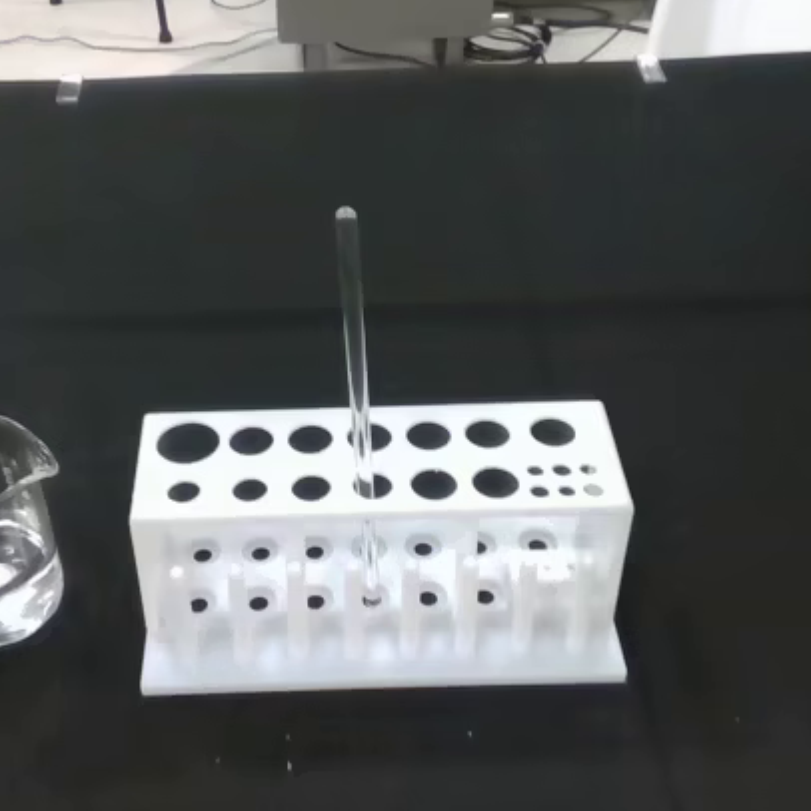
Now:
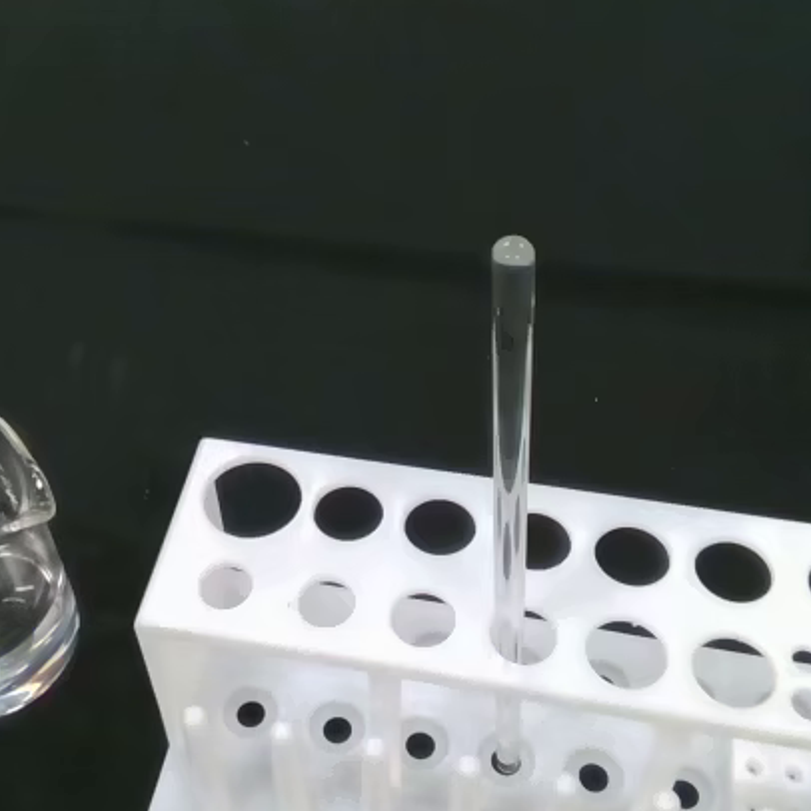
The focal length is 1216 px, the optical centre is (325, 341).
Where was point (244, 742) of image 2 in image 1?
[198, 618]
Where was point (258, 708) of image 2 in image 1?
[201, 602]
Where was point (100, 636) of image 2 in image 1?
[75, 587]
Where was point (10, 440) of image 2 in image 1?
[21, 431]
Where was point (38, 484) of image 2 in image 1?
[43, 454]
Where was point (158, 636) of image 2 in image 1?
[148, 525]
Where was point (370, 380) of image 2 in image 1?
[233, 397]
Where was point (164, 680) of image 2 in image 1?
[147, 566]
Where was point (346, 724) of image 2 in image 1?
[263, 601]
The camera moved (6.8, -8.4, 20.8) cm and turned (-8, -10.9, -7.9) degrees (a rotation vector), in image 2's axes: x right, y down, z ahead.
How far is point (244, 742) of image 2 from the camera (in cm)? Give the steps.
In image 1: (198, 618)
Lens distortion: small
Without the rotation = (198, 618) rotated by (8, 10.9, 7.9) degrees = (405, 439)
Parallax in y = 439 - 742 = -303 px
Pixels from centre = 439 - 341 = 98 px
Depth = (focal length * move down - pixels from centre * move ahead) / parallax = (1216 * (-8.4) - 98 * 20.8) / (-303) = (-10214.4 - 2038.4) / (-303) = -12252.8 / (-303) = 40.4 cm
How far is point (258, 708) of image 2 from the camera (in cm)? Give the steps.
In image 1: (201, 602)
Lens distortion: small
Without the rotation = (201, 602) rotated by (8, 10.9, 7.9) degrees = (410, 425)
Parallax in y = 425 - 708 = -283 px
Pixels from centre = 425 - 341 = 84 px
Depth = (focal length * move down - pixels from centre * move ahead) / parallax = (1216 * (-8.4) - 84 * 20.8) / (-283) = (-10214.4 - 1747.2) / (-283) = -11961.6 / (-283) = 42.3 cm
